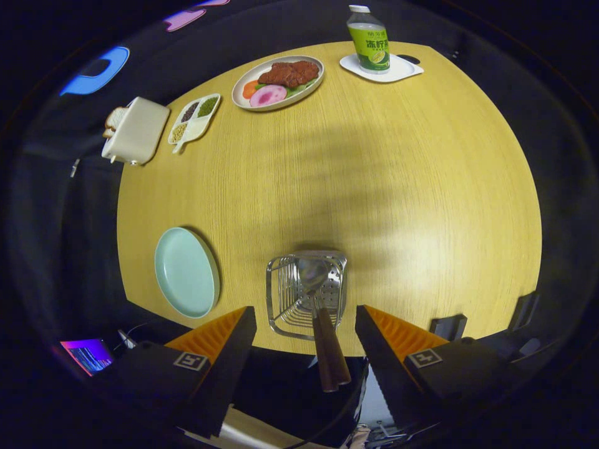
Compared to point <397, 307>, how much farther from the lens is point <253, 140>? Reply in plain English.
Close to 100mm.

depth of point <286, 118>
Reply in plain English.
I'd estimate 321mm.

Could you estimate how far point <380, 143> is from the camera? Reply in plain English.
It's 264mm away.

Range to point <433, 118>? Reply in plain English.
I'd say 234mm.

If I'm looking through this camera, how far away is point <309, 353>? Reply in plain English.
That's 277mm.

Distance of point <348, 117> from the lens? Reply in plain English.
283mm from the camera.

